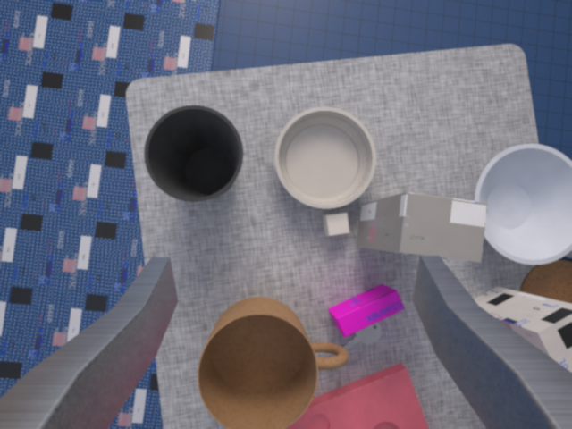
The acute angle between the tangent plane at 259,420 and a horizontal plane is 90°.
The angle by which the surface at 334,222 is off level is 0°.
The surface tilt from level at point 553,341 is 0°.
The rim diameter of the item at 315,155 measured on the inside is 93 millimeters.
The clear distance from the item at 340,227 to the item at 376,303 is 64 millimeters.
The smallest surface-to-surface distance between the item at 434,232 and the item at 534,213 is 40 millimeters.
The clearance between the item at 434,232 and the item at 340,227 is 13 millimeters.
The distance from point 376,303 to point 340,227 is 80 millimeters.
